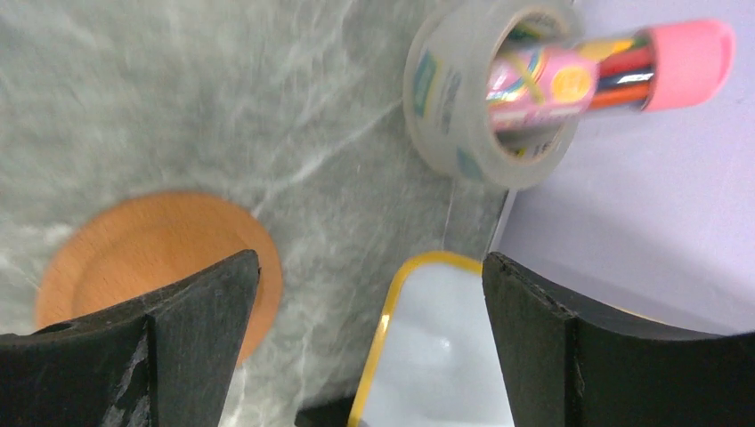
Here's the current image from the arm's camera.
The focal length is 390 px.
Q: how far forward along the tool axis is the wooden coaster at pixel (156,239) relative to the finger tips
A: Looks like 0.007 m.
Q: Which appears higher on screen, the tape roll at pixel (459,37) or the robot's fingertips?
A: In the frame, the tape roll at pixel (459,37) appears higher than the robot's fingertips.
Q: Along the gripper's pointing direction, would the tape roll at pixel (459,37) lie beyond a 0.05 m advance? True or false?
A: true
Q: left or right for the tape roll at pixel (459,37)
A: From what I can see, right.
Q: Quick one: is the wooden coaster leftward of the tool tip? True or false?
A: true
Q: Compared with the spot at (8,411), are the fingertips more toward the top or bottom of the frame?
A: The fingertips are closer to the top edge than the spot at (8,411).
